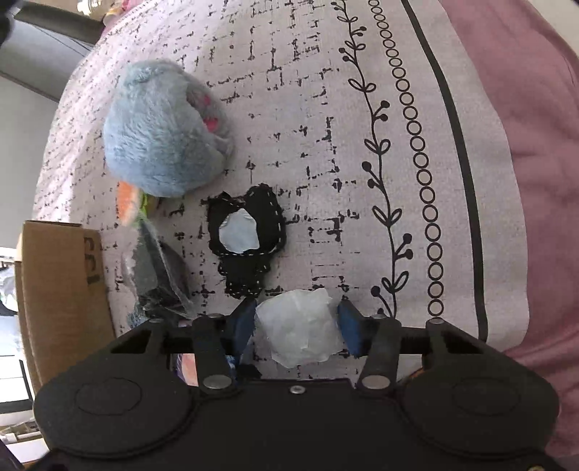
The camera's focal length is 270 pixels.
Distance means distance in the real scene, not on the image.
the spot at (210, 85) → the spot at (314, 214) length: 15.2 centimetres
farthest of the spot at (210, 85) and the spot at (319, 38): The spot at (210, 85)
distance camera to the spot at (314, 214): 16.2 centimetres
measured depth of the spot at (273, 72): 18.4 centimetres
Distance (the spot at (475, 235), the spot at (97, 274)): 32.5 centimetres
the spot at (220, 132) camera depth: 17.4 centimetres
